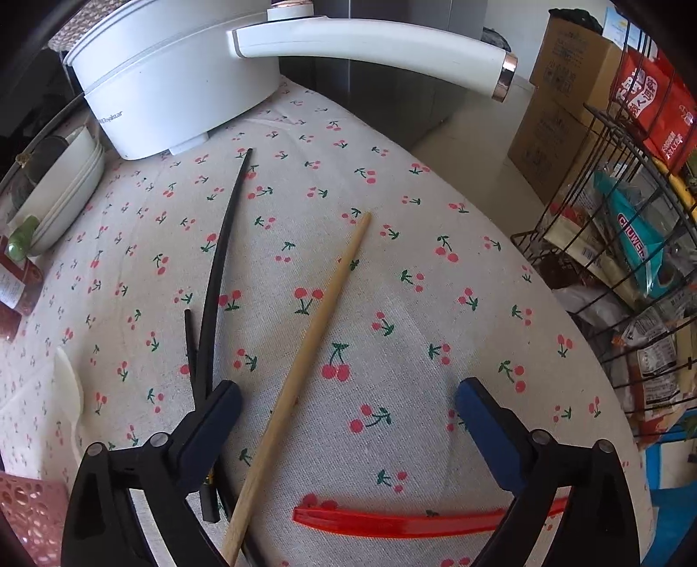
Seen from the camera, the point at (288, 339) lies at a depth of 0.122 metres.
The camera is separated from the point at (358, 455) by 0.100 metres.
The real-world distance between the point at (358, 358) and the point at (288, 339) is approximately 0.034 metres.
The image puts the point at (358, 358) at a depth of 0.118 metres.
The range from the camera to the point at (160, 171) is 0.182 metres.
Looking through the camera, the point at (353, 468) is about 0.098 metres away.
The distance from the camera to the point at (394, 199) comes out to 0.159 metres.
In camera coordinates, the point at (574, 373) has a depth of 0.107 metres.
